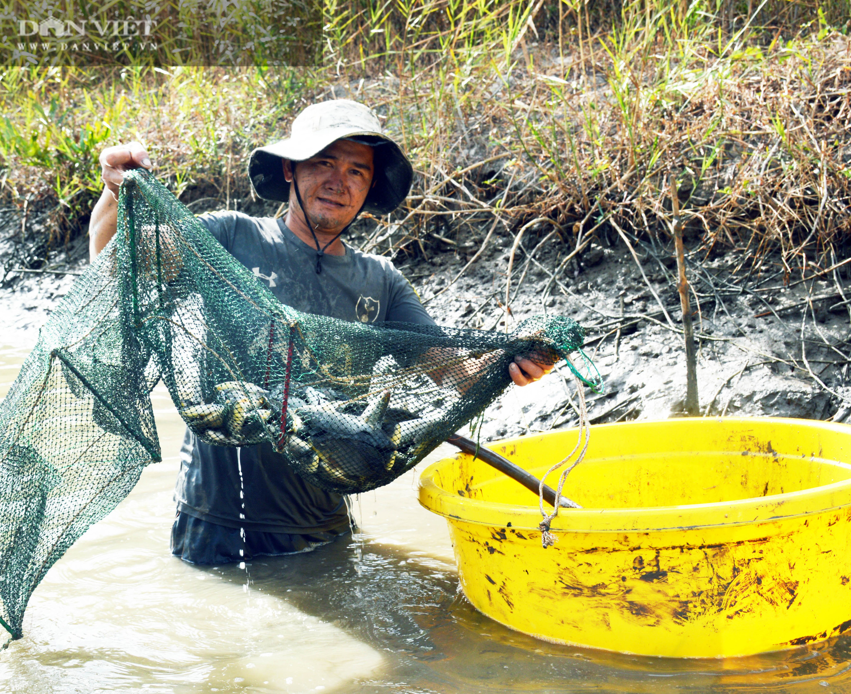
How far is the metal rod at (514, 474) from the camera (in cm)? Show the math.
Opposite edges: (452, 434), (574, 508)
Physical span ~ 39.6 cm
Span in the image = sqrt((574 - 452)**2 + (508 - 434)**2) = 143 px
Focal length ~ 760 px
Distance from the camera = focal length * physical span / span in the image = 760 * 39.6 / 143 = 210.5 cm
